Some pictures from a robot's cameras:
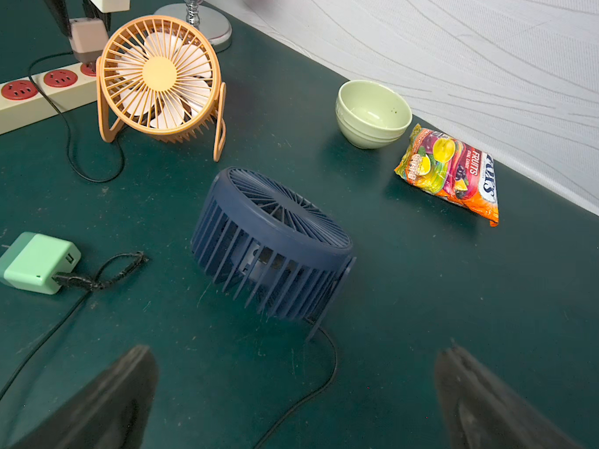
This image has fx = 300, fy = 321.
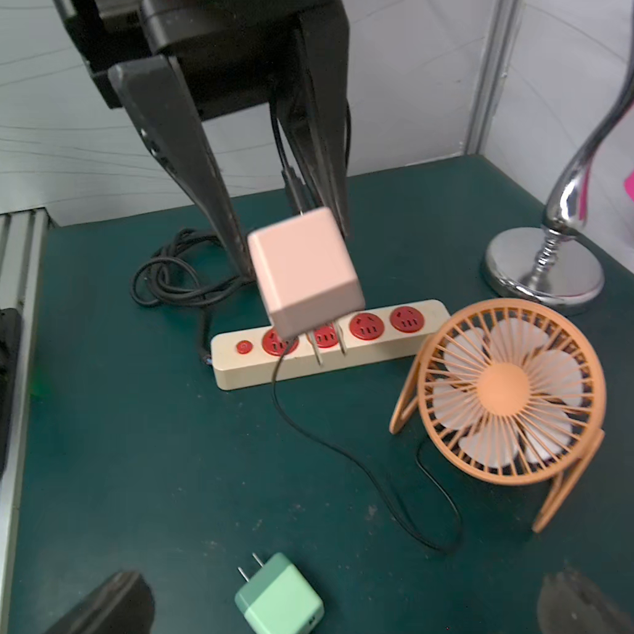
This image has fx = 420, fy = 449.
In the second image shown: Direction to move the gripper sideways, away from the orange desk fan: left.
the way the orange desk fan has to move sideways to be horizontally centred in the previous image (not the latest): right.
